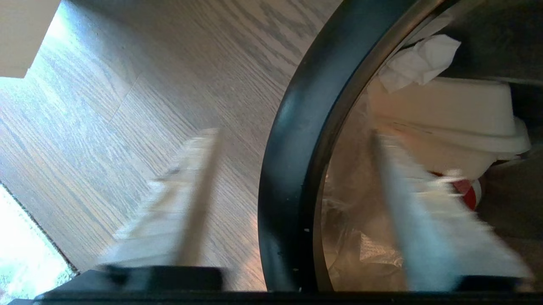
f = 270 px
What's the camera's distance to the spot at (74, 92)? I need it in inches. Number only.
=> 21.0
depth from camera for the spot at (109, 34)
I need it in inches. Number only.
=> 19.4
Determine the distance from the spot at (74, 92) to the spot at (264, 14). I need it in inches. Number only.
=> 15.9
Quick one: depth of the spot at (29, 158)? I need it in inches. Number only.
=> 23.2
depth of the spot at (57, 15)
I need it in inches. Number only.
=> 20.2
